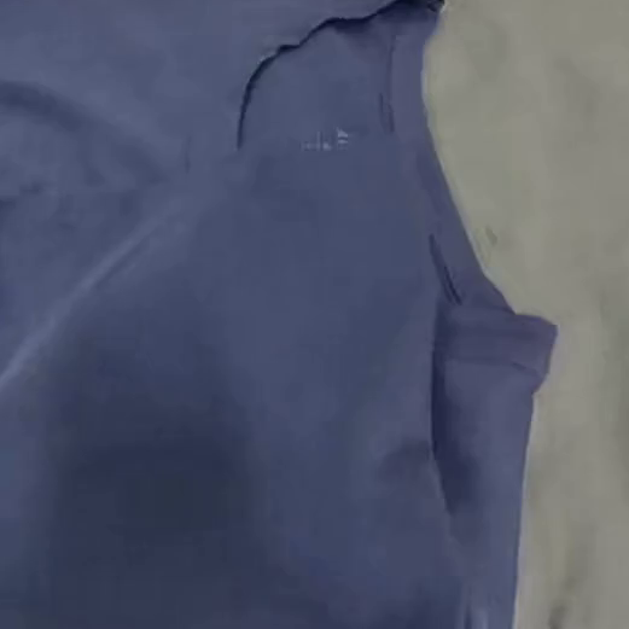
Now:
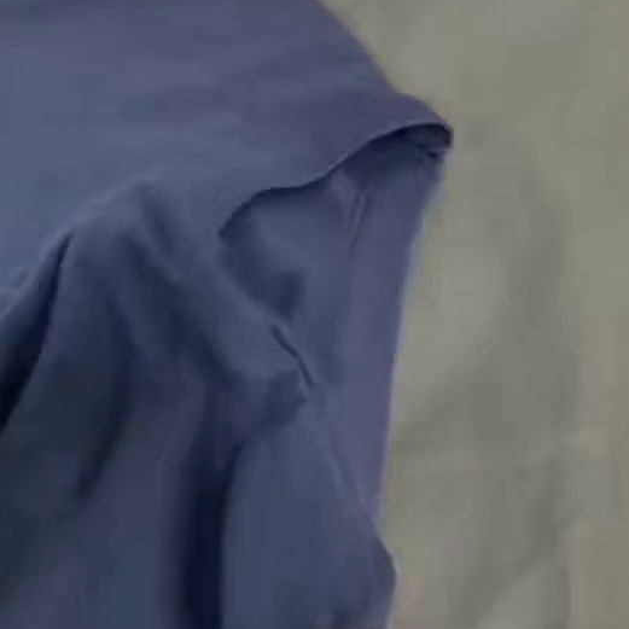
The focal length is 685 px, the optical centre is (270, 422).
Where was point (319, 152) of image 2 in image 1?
[365, 5]
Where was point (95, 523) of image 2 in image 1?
[231, 169]
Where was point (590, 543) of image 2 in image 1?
[517, 173]
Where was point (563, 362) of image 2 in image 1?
[502, 98]
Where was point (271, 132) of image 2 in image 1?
[334, 2]
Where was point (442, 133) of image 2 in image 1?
out of view
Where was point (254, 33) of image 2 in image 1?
out of view
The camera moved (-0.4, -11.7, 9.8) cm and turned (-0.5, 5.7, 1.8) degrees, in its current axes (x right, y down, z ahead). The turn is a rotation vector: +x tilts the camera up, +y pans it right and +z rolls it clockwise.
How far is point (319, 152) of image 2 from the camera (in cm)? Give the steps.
Match in image 1: (365, 5)
Lens distortion: too large to triangulate
Depth ~ 17.7 cm
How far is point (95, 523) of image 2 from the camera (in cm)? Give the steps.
Match in image 1: (231, 169)
Lens distortion: too large to triangulate
Depth ~ 14.3 cm
